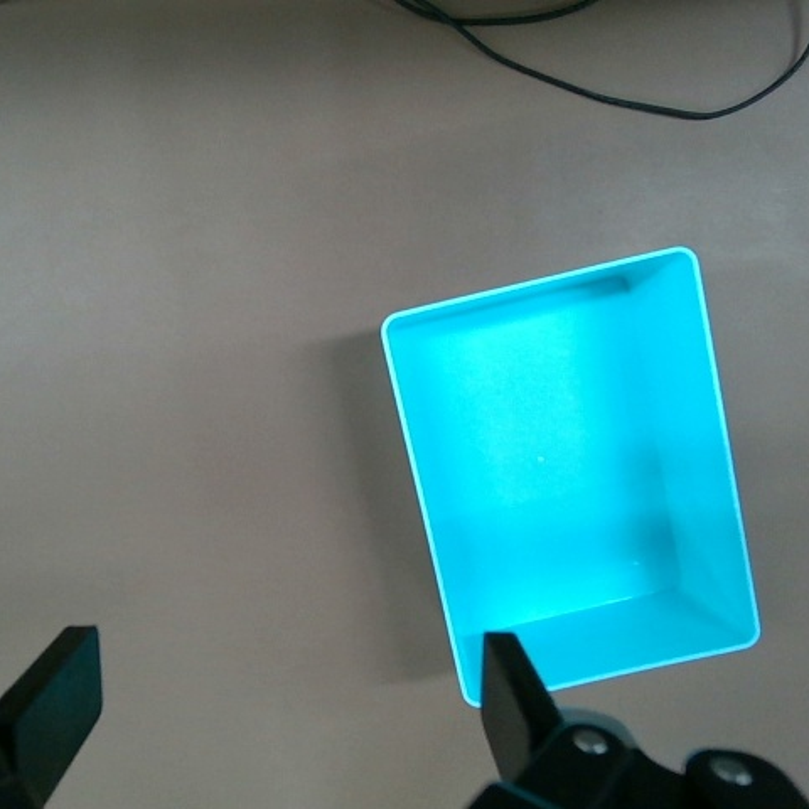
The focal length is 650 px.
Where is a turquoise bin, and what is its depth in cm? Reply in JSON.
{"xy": [553, 455], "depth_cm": 59.3}
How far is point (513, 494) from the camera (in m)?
0.597
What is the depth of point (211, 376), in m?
0.588
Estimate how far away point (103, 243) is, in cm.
57.6
